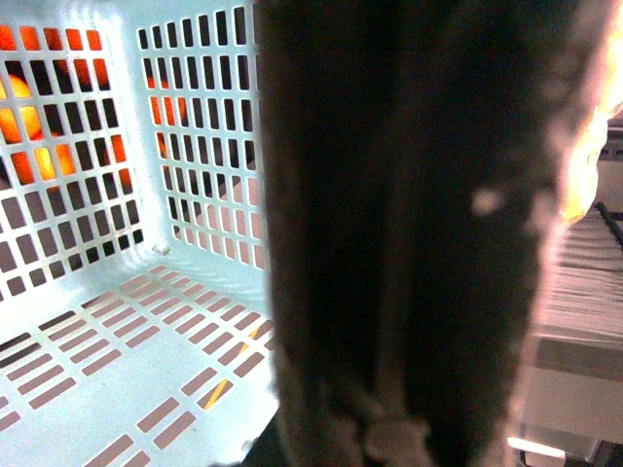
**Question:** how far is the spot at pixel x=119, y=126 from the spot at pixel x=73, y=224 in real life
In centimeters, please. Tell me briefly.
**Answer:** Close to 8.4 centimeters.

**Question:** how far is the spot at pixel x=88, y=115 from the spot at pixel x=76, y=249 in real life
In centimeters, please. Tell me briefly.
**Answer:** Close to 10.3 centimeters.

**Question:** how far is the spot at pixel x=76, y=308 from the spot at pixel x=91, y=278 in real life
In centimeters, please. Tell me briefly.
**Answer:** Close to 2.7 centimeters.

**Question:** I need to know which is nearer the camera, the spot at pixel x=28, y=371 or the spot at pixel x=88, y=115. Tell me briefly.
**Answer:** Should be the spot at pixel x=28, y=371.

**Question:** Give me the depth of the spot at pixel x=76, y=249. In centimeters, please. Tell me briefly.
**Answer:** Close to 30.2 centimeters.

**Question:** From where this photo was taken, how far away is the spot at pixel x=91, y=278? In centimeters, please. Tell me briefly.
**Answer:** About 31.6 centimeters.

